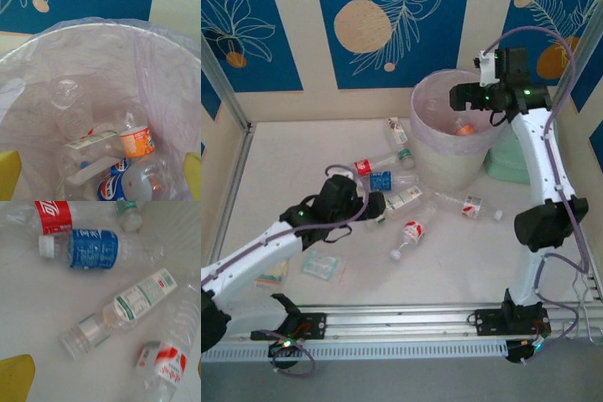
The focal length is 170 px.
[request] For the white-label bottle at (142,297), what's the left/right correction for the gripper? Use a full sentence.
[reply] Compared with the fingertips, the white-label bottle at (142,297) sits off to the side by 40mm to the right.
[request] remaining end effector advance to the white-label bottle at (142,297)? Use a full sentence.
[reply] For the fingertips to be even with the white-label bottle at (142,297), the arm must advance 149mm.
